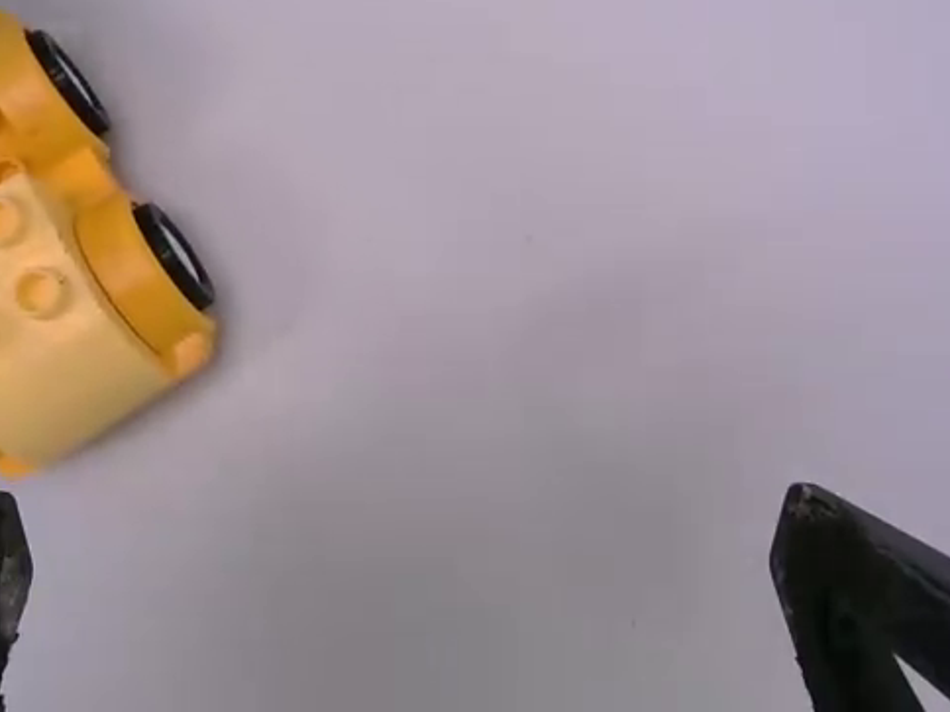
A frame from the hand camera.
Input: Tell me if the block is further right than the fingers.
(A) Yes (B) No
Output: B
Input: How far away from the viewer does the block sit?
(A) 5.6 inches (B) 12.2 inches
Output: A
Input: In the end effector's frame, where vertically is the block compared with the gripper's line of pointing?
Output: 0.1 inches up
